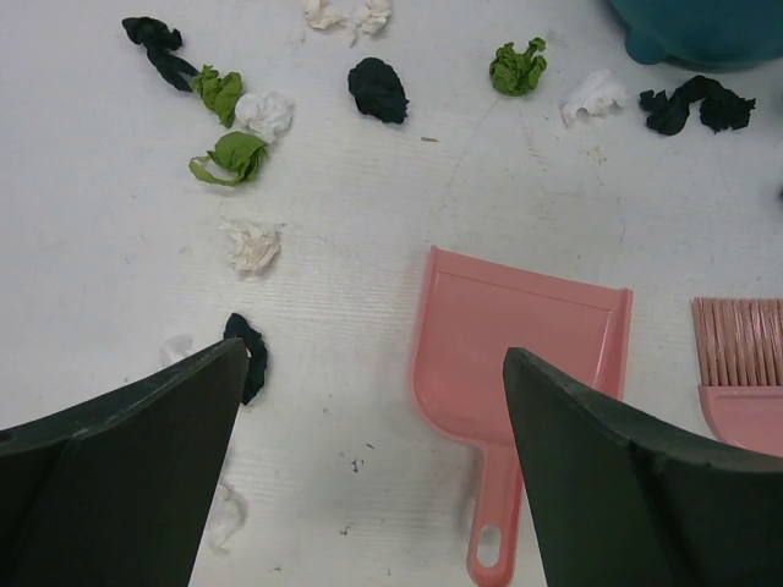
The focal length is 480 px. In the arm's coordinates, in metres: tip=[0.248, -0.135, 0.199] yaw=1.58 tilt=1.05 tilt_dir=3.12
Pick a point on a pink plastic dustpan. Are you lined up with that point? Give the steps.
Pink plastic dustpan: at (482, 308)
Going straight down, the gripper lands at: (372, 368)
Error right in the image ≈ 0.076 m
Error up in the image ≈ 0.042 m
Image right, in the arm's axes = (cos(yaw), sin(yaw)) = (cos(1.58), sin(1.58)) = (-0.009, 1.000)
Image up, in the arm's axes = (-sin(yaw), cos(yaw)) = (-1.000, -0.009)
Move = error right · image right + error up · image up = 0.076 · (-0.009, 1.000) + 0.042 · (-1.000, -0.009) = (-0.043, 0.076) m
New position = tip + move = (0.248, -0.135) + (-0.043, 0.076) = (0.205, -0.059) m
Distance to move = √((-0.043)² + 0.076²) = 0.087 m
Lined up (within 0.02 m)? 0.087 ≥ 0.02, so no
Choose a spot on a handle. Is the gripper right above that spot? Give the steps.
Handle: at (498, 500)
Going straight down, the gripper lands at: (372, 368)
Error right in the image ≈ 0.077 m
Error up in the image ≈ -0.080 m
Image right, in the arm's axes = (cos(yaw), sin(yaw)) = (cos(1.58), sin(1.58)) = (-0.009, 1.000)
Image up, in the arm's axes = (-sin(yaw), cos(yaw)) = (-1.000, -0.009)
Move = error right · image right + error up · image up = 0.077 · (-0.009, 1.000) + (-0.080) · (-1.000, -0.009) = (0.079, 0.078) m
New position = tip + move = (0.248, -0.135) + (0.079, 0.078) = (0.327, -0.057) m
Distance to move = √(0.079² + 0.078²) = 0.111 m
Lined up (within 0.02 m)? 0.111 ≥ 0.02, so no
